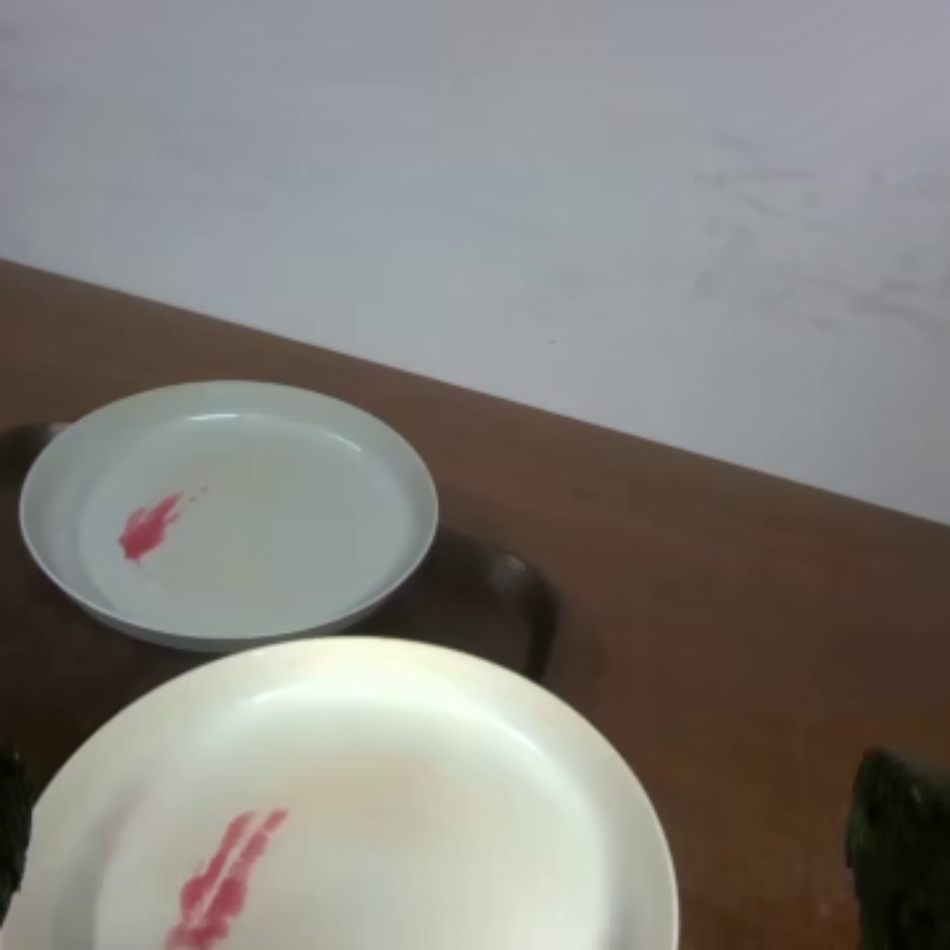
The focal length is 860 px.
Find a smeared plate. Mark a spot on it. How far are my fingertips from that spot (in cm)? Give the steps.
Where the fingertips would meet: pixel (431, 787), depth ≈ 9.5 cm
Smeared plate: pixel (349, 795), depth ≈ 29.0 cm
Ahead = object depth - fingertip depth = 29.0 - 9.5 = 19.5 cm
Right of the fingertips ≈ -2.8 cm
Down from the fingertips ≈ 7.5 cm
Distance = √(ahead² + right² + down²) = √(19.5² + (-2.8)² + 7.5²) = 21.1 cm
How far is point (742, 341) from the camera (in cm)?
57.2
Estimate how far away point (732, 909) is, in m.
0.29
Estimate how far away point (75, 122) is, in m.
0.63
